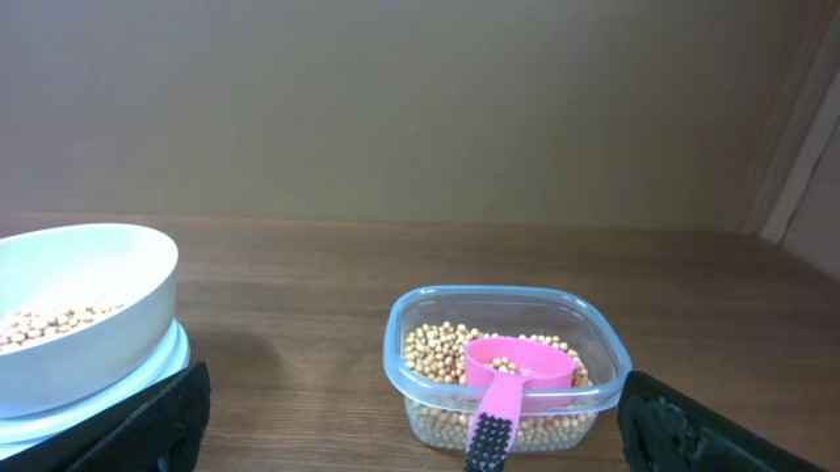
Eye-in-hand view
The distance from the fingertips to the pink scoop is 14.7 cm.
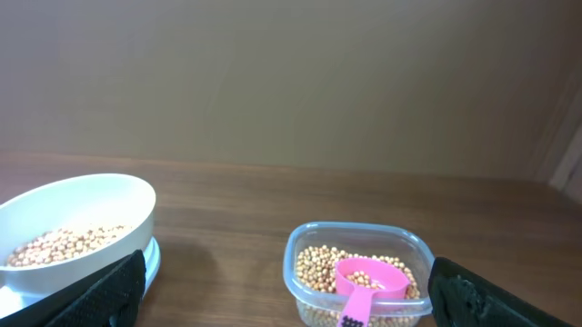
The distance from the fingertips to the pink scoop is 27.9 cm.
